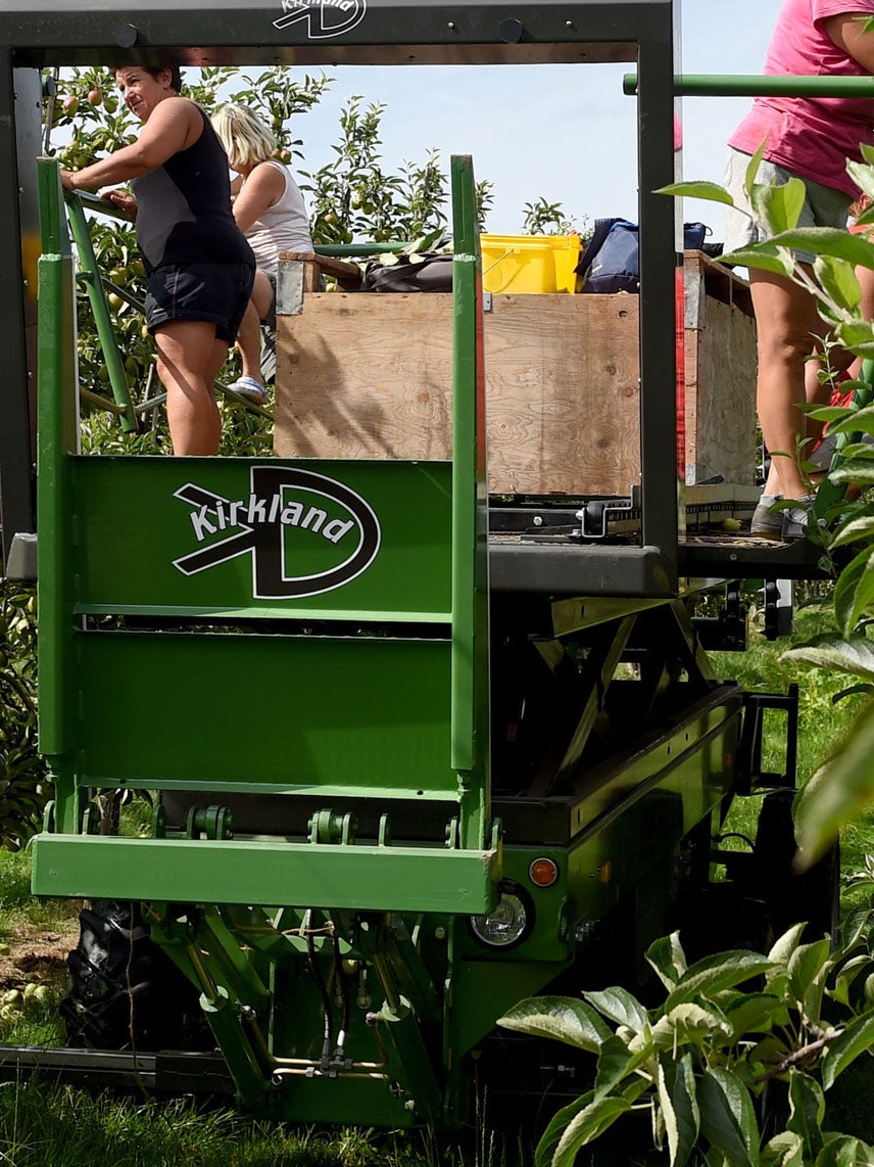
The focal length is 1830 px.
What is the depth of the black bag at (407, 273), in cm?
512.5
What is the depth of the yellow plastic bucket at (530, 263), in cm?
499.2
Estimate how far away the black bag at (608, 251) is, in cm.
504.7
